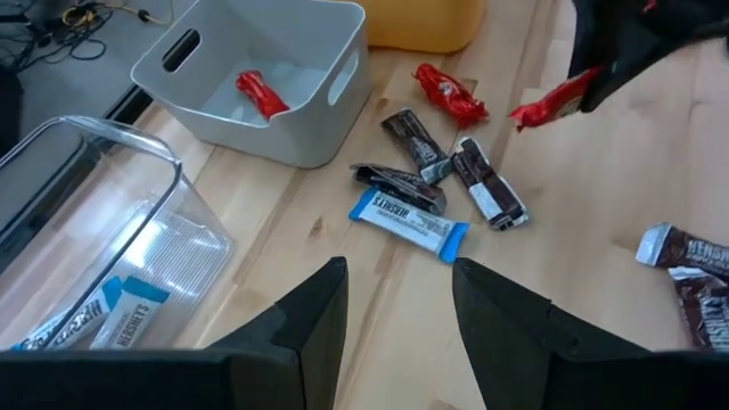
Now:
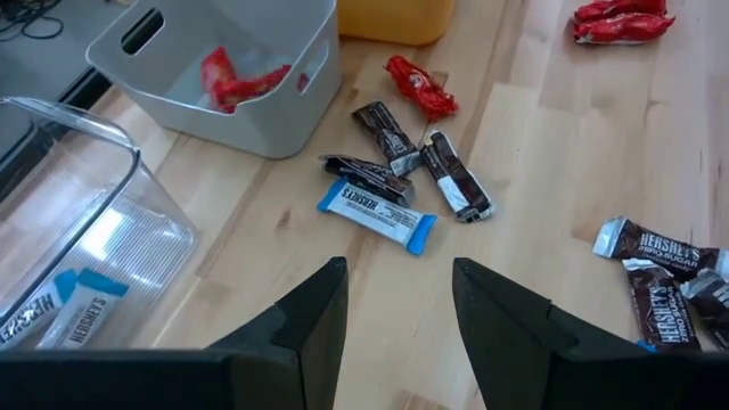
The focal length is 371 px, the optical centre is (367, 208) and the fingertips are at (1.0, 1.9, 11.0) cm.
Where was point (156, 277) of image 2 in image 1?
[195, 284]
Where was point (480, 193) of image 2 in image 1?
[513, 200]
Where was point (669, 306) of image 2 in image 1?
[723, 318]
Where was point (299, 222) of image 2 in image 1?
[331, 231]
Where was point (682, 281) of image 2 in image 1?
out of view
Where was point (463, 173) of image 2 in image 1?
[495, 180]
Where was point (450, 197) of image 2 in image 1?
[482, 205]
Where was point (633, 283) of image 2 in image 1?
[681, 292]
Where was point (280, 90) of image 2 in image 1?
[311, 102]
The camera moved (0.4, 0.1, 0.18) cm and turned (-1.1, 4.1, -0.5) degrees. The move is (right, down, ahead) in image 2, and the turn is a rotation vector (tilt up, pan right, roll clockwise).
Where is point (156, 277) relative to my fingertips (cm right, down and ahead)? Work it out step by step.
Match in image 1: (195, 284)
Lens distortion: small
Corrected for the turn = (195, 284) rotated by (1.1, -4.1, 0.5) degrees = (162, 278)
Parallax in x = 162 - 156 = 6 px, too small to triangulate
Depth by eye: about 29.2 cm
Right of the camera: about -16.8 cm
Down from the camera: about 5.5 cm
Offset = (right, down, depth) - fingertips = (-16.8, 5.5, 29.2) - (1.0, 1.9, 11.0) = (-17.8, 3.6, 18.2) cm
Between the fingers? no
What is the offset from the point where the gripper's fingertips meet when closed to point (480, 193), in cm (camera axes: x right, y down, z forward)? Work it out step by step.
Match in image 1: (513, 200)
Lens distortion: small
Corrected for the turn = (513, 200) rotated by (1.1, -4.1, 0.5) degrees = (483, 194)
Parallax in x = 483 - 480 = 3 px, too small to triangulate
Depth by eye: about 28.4 cm
Right of the camera = (x - centre x) * depth / focal length = (480 - 367) * 28.4 / 371 = 8.7 cm
Down from the camera = (y - centre y) * depth / focal length = (193 - 208) * 28.4 / 371 = -1.1 cm
Offset = (right, down, depth) - fingertips = (8.7, -1.1, 28.4) - (1.0, 1.9, 11.0) = (7.7, -3.0, 17.4) cm
Between the fingers? no
